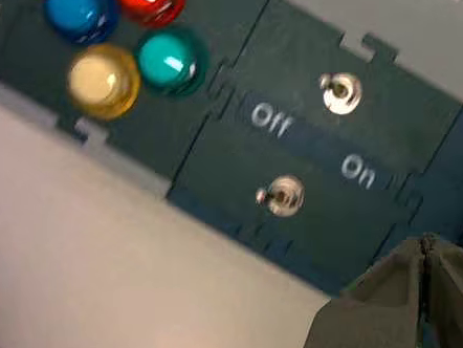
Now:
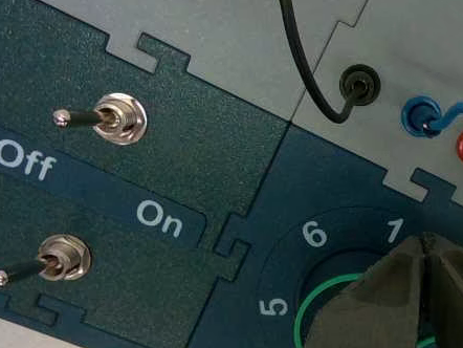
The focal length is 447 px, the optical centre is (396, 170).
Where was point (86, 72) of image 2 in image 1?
[324, 60]
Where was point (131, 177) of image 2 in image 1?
[343, 138]
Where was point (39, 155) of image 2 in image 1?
[281, 118]
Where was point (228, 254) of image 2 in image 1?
[406, 203]
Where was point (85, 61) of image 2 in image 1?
[325, 52]
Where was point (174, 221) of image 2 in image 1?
[368, 175]
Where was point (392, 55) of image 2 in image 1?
out of view
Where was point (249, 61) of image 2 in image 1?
[440, 56]
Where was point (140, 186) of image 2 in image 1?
[348, 145]
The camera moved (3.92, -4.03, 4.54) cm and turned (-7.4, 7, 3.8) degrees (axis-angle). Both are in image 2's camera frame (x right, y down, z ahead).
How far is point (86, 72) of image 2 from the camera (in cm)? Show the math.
Match in image 1: (324, 60)
Lens distortion: small
With the camera's turn undone = (324, 60) rotated by (7.4, -7, -3.8) degrees = (252, -1)
Disparity in x = 252 - 86 = 166 px
Pixels from centre = 252 - 396 = -144 px
Depth = (focal length * move right - pixels from centre * move ahead) / disparity = (447 * 3.92 - (-144) * 4.54) / 166 = (1752.24 - (-653.76)) / 166 = 2406 / 166 = 14.5 cm
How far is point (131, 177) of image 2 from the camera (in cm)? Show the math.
Match in image 1: (343, 138)
Lens distortion: small
With the camera's turn undone = (343, 138) rotated by (7.4, -7, -3.8) degrees = (281, 83)
Disparity in x = 281 - 131 = 150 px
Pixels from centre = 281 - 396 = -115 px
Depth = (focal length * move right - pixels from centre * move ahead) / disparity = (447 * 3.92 - (-115) * 4.54) / 150 = (1752.24 - (-522.1)) / 150 = 2274.34 / 150 = 15.2 cm
